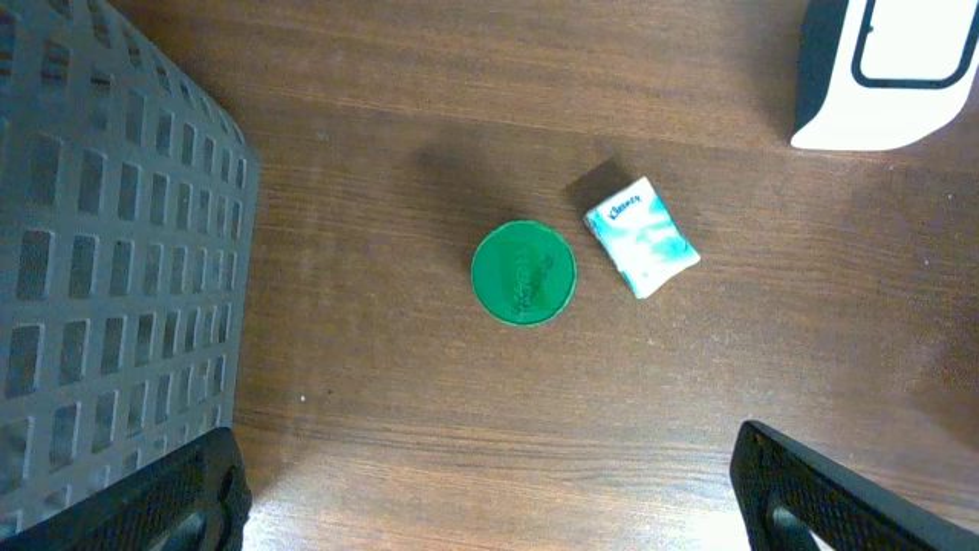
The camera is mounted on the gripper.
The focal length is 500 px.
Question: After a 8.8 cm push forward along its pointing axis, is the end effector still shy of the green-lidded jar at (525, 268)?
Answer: yes

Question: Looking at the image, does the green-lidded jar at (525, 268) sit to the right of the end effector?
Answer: yes

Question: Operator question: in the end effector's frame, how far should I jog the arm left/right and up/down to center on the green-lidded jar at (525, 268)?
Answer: right: 2.2 cm, down: 6.0 cm

